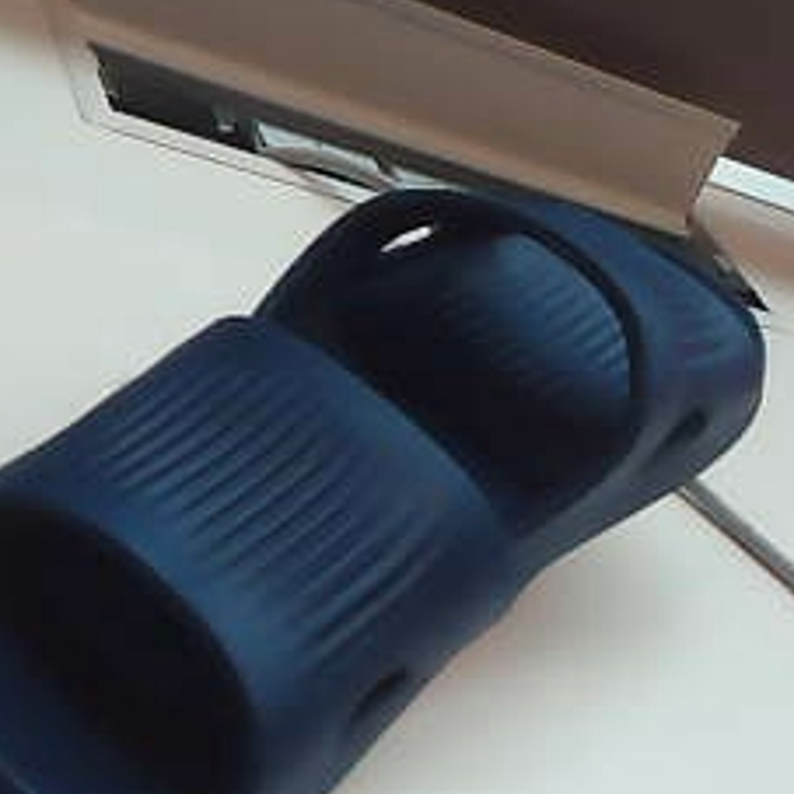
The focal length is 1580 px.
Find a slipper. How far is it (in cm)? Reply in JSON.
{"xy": [145, 645], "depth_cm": 35.3}
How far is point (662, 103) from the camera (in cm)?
81.3
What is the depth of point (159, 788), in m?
0.328
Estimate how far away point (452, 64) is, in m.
0.768
